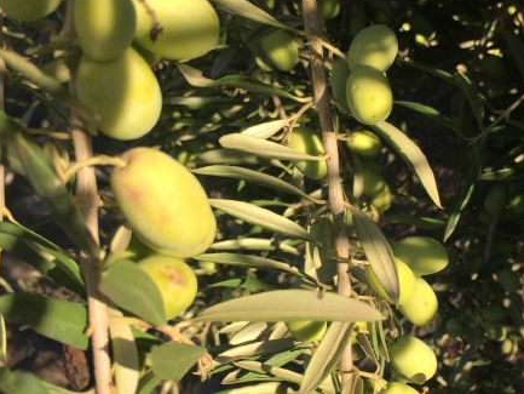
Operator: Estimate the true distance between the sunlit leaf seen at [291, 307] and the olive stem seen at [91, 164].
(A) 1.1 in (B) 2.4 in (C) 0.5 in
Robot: B
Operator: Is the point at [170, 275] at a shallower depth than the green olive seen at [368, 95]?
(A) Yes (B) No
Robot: A
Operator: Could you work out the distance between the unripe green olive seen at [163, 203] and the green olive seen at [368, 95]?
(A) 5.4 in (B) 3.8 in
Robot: B
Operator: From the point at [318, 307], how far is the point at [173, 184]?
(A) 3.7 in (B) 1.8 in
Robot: B
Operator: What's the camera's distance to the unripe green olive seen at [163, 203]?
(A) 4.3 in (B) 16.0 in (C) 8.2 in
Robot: C
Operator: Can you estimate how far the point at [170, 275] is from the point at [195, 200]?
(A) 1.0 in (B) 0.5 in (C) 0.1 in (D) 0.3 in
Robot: A
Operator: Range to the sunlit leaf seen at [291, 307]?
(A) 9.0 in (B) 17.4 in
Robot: A
